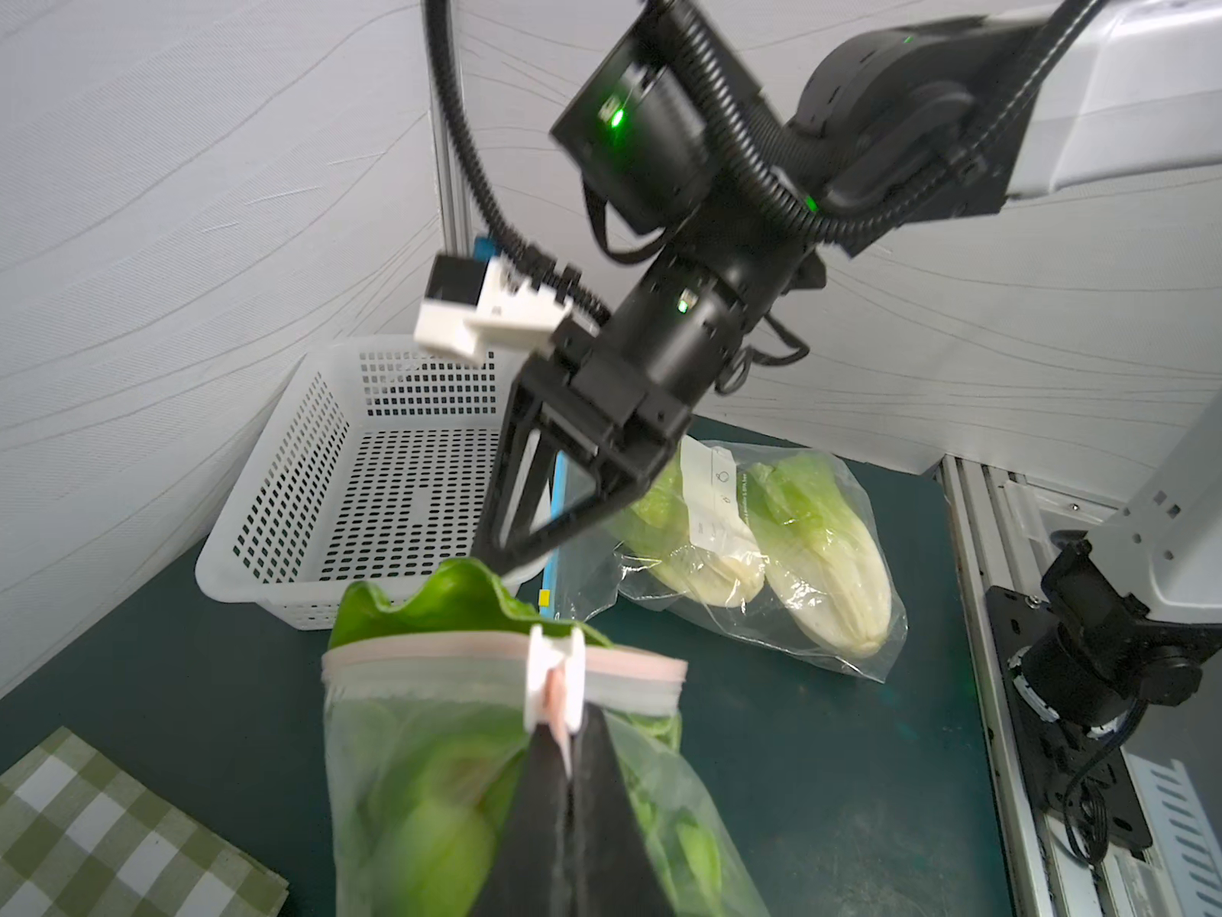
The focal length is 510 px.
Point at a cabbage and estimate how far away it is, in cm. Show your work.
Position in the image: (824, 562)
Opposite edges: (768, 581), (871, 532)
Span in pixels = sqrt((871 - 768)**2 + (581 - 532)**2) = 114 px
True span ~ 10.0 cm
Depth = focal length * true span / span in pixels = 510 * 10.0 / 114 = 44.7 cm
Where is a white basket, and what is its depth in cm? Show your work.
Position in the image: (356, 498)
Opposite edges: (306, 629), (409, 337)
Span in pixels = sqrt((409 - 306)**2 + (629 - 337)**2) = 310 px
True span ~ 34.0 cm
Depth = focal length * true span / span in pixels = 510 * 34.0 / 310 = 55.9 cm
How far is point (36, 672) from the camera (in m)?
0.413
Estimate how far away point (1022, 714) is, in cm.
41.2
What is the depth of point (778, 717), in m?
0.414
